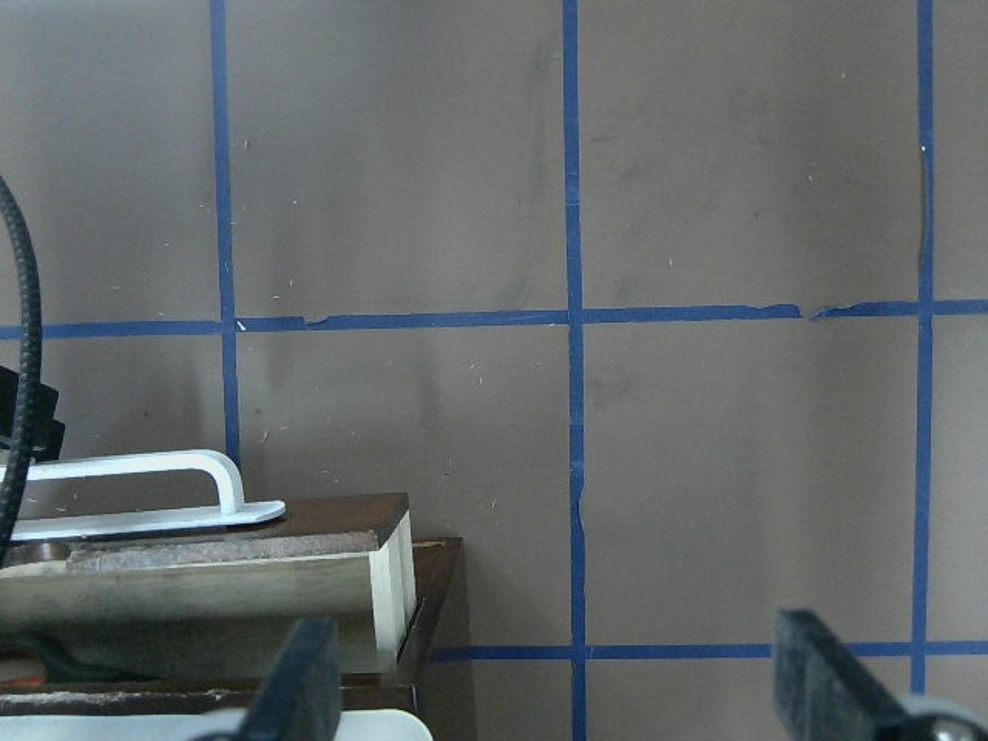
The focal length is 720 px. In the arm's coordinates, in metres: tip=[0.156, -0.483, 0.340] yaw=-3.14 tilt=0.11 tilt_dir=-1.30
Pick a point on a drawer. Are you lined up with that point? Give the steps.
Drawer: at (199, 596)
Spot straight below the gripper: (534, 457)
Error right in the image ≈ -0.182 m
Error up in the image ≈ -0.058 m
Image right, in the arm's axes = (cos(yaw), sin(yaw)) = (cos(-3.14), sin(-3.14)) = (-1.000, -0.002)
Image up, in the arm's axes = (-sin(yaw), cos(yaw)) = (0.002, -1.000)
Move = error right * image right + error up * image up = -0.182 * (-1.000, -0.002) + (-0.058) * (0.002, -1.000) = (0.182, 0.058) m
Goal = tip + move = (0.156, -0.483) + (0.182, 0.058) = (0.338, -0.425) m
Distance to move = sqrt(0.182^2 + 0.058^2) = 0.191 m
Lined up (within 0.02 m)? 0.191 >= 0.02, so no
